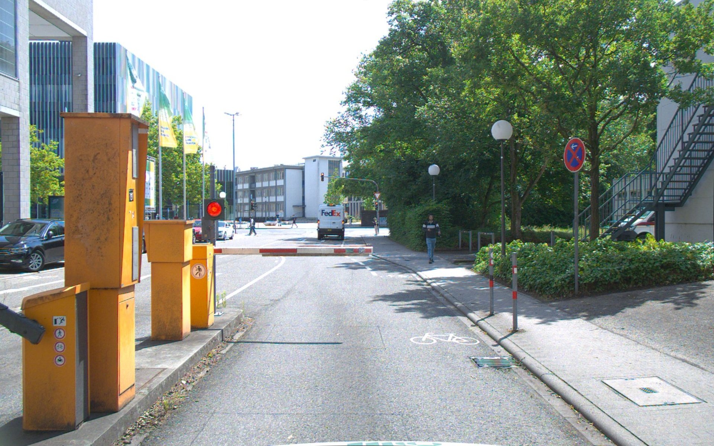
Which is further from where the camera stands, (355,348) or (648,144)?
(648,144)

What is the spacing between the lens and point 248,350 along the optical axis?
7.09 meters

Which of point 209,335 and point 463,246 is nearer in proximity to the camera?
point 209,335

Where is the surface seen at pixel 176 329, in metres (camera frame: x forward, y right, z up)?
(6.87, -2.14, -1.20)

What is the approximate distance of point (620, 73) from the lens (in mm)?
11983

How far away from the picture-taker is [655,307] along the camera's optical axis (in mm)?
9067

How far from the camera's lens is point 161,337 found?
6.87 m

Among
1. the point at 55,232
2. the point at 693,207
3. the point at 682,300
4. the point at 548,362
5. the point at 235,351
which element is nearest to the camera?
the point at 55,232

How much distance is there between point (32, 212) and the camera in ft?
70.8

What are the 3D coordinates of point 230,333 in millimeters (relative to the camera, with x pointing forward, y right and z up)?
(7890, -1743, -1425)

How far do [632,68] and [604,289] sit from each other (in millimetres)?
4046

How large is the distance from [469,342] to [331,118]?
143ft

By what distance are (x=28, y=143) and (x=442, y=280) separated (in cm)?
1589

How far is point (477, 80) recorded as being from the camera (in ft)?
51.8

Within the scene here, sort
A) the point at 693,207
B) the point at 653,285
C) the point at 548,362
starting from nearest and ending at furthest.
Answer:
1. the point at 548,362
2. the point at 653,285
3. the point at 693,207

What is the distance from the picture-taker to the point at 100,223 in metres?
4.30

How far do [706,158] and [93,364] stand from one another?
17.9m

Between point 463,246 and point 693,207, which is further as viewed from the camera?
point 463,246

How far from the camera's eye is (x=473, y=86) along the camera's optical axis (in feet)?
52.0

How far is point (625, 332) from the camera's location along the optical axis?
25.3 feet

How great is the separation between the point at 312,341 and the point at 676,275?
7.19 m

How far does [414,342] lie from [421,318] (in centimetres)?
203

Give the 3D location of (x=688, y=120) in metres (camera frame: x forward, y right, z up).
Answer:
(18.78, 10.19, 2.93)
